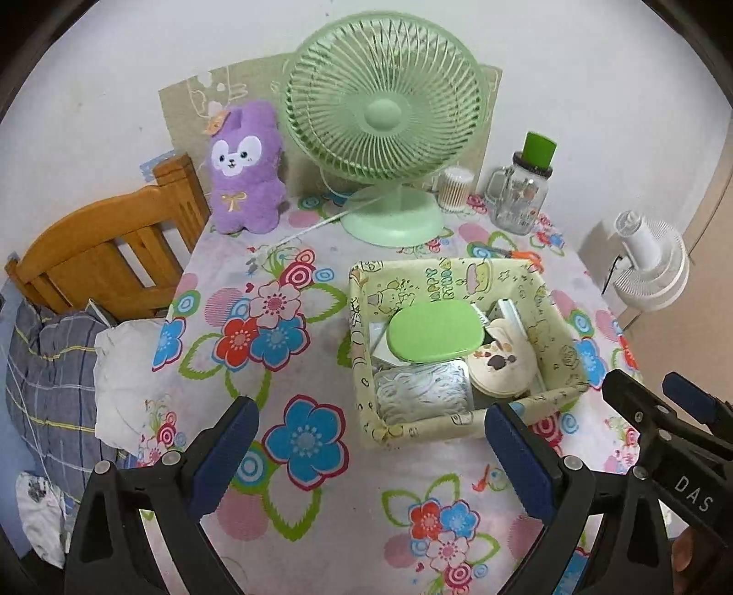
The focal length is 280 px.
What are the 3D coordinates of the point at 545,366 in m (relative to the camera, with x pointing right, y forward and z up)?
(0.176, 0.240, -0.046)

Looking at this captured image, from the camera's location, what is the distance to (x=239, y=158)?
0.341 meters

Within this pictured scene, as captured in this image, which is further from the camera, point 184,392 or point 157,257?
point 157,257

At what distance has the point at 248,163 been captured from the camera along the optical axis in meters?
0.347

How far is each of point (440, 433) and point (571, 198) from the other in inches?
28.21

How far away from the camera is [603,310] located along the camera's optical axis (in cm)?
35.4

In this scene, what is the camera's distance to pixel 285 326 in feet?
1.080

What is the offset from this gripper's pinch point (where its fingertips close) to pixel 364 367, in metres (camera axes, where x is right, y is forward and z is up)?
(-0.003, 0.065, 0.002)

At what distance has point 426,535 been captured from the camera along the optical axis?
0.201 m

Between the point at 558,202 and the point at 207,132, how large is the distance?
783 mm

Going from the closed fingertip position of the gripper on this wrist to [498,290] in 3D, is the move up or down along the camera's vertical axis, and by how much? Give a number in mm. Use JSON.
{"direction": "up", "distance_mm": 68}

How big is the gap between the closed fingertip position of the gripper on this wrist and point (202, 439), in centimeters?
7.8

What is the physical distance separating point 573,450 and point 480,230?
14.78 inches

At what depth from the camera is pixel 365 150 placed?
25.5 centimetres

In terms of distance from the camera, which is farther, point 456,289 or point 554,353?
point 456,289

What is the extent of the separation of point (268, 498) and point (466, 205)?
1.840 ft

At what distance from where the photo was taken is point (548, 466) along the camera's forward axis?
0.208 ft

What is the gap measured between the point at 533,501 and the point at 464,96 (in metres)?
0.307

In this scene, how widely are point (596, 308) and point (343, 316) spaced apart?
16.13 inches

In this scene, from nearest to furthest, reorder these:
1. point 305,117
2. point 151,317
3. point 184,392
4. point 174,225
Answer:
point 305,117
point 184,392
point 174,225
point 151,317

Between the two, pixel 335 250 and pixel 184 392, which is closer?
pixel 184 392

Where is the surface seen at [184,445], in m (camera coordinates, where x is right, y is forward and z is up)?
(-0.203, 0.237, -0.137)

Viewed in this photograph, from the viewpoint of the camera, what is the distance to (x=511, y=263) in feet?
0.874

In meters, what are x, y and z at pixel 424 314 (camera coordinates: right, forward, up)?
(0.055, 0.279, 0.006)

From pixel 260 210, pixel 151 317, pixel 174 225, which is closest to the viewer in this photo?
pixel 260 210

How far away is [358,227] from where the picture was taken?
16.64 inches

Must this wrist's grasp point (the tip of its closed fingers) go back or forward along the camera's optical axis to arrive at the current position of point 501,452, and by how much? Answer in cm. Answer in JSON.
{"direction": "back", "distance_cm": 4.0}
